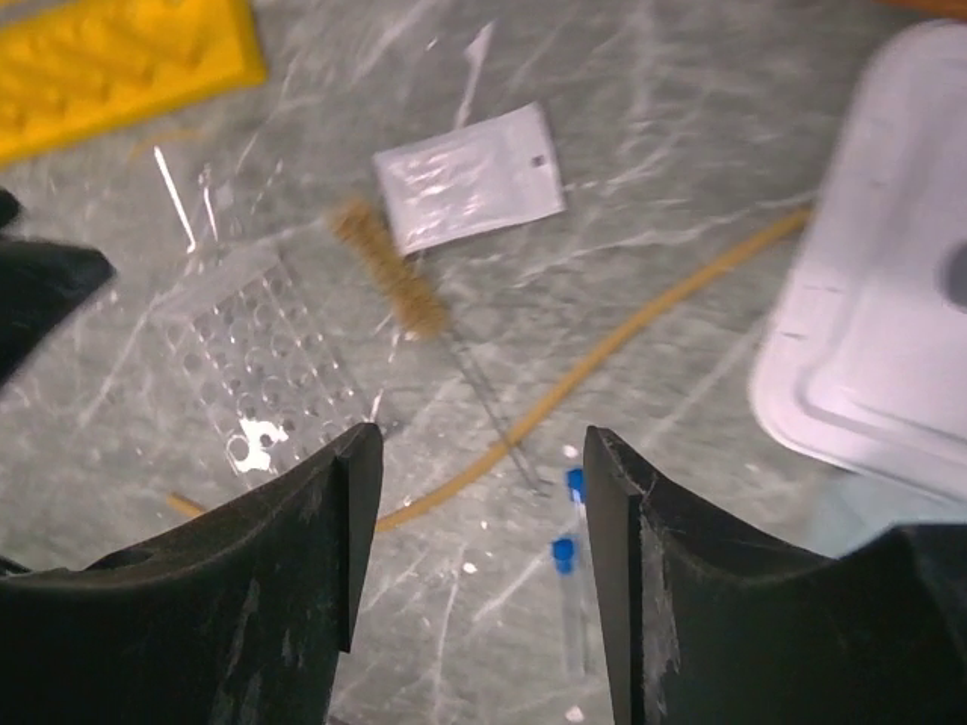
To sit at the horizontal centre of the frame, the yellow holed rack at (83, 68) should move right.
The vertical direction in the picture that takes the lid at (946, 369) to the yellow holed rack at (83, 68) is up.
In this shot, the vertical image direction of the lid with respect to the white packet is down.
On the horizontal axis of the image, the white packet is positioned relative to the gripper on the left.
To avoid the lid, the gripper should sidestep left.
